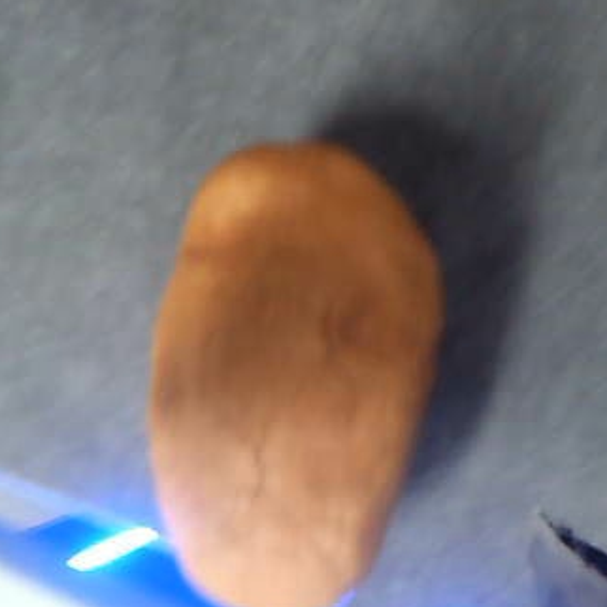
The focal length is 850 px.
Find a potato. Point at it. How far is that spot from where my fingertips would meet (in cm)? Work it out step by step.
Where the fingertips would meet: at (249, 538), depth: about 13.4 cm
Potato: at (296, 379), depth: about 15.4 cm
Forward = object depth - fingertip depth = 15.4 - 13.4 = 2.0 cm
Right of the fingertips: about 0.9 cm
Down from the fingertips: about -2.5 cm
Distance = sqrt(forward^2 + right^2 + down^2) = sqrt(2.0^2 + 0.9^2 + (-2.5)^2) = 3.3 cm
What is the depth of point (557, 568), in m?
0.12
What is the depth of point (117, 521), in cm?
23.4
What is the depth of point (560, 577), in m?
0.12
